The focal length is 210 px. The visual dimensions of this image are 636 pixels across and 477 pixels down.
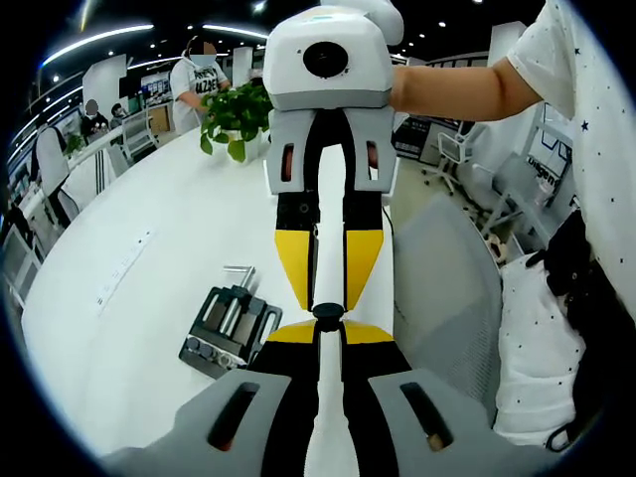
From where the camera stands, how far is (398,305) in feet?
1.20

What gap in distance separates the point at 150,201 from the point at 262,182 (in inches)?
15.59

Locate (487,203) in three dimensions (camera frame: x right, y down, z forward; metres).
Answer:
(1.649, -0.285, 1.684)

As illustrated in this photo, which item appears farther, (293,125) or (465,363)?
(465,363)

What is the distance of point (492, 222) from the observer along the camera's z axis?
4.485 ft

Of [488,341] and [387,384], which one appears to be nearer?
[387,384]

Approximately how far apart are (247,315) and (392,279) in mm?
273

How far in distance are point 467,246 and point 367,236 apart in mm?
278

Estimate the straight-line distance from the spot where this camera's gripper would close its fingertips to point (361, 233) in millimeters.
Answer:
60

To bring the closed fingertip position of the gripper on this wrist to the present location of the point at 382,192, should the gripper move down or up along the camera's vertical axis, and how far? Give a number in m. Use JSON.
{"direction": "up", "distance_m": 0.081}

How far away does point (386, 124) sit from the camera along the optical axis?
12.0 centimetres

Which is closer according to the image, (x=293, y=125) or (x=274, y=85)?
(x=274, y=85)

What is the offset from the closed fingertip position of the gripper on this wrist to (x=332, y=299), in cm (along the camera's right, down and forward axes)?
(0.7, 6.1, 23.8)

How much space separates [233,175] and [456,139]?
2491 millimetres

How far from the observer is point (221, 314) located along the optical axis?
0.911ft

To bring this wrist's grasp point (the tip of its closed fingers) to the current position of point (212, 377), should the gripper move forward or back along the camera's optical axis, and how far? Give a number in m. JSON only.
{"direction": "forward", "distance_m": 0.078}

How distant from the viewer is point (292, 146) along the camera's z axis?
125 millimetres

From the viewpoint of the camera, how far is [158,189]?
54.9cm

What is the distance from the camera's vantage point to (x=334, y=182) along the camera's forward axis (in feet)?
2.12

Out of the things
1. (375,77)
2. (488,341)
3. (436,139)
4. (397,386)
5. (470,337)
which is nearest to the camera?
(397,386)

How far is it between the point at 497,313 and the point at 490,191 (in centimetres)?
209.8

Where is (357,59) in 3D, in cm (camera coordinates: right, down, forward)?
(1.6, -8.7, 7.9)

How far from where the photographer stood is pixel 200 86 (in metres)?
1.10

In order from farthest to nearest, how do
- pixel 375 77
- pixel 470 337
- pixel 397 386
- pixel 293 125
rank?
pixel 470 337, pixel 293 125, pixel 375 77, pixel 397 386

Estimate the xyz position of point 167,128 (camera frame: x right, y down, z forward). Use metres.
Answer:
(-3.357, -2.159, 3.098)

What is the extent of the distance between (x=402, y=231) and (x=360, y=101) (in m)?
0.39

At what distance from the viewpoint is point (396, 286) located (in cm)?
40.0
